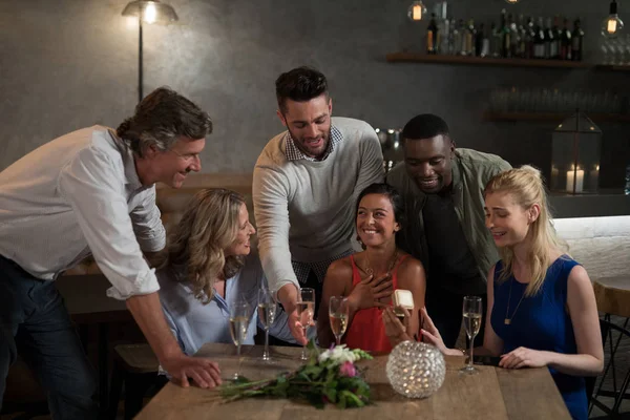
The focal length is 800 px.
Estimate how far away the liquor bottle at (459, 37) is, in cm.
607.4
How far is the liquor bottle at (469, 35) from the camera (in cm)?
606.6
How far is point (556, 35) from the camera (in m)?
6.348
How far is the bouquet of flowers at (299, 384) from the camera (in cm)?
194.3
